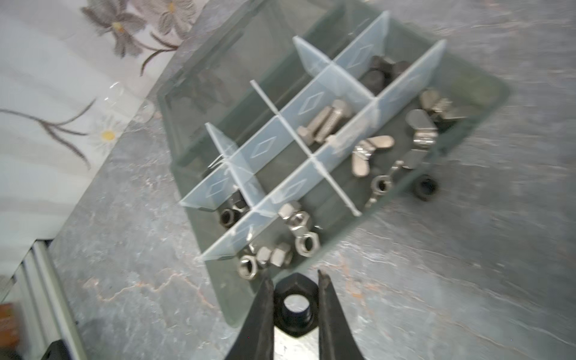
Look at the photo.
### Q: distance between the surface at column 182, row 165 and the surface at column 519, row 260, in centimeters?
Approx. 35.5 centimeters

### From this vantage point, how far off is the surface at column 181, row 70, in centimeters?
Approx. 38.0 centimeters

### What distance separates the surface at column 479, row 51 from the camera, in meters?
Approx. 0.217 meters

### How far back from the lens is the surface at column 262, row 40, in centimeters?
Approx. 33.8 centimeters

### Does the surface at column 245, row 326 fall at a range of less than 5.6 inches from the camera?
Yep

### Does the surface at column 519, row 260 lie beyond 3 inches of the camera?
Yep

